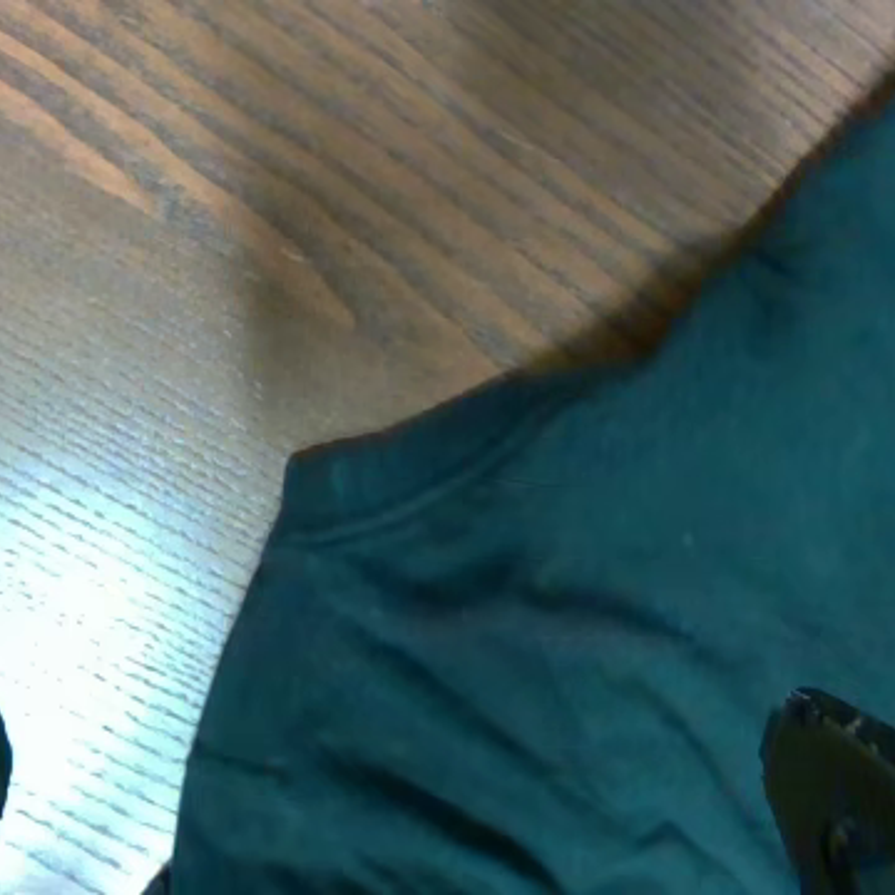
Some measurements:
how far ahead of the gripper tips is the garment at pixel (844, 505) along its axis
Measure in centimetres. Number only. 15.1
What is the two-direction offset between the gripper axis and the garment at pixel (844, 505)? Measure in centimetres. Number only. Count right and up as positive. [14.5, -5.6]
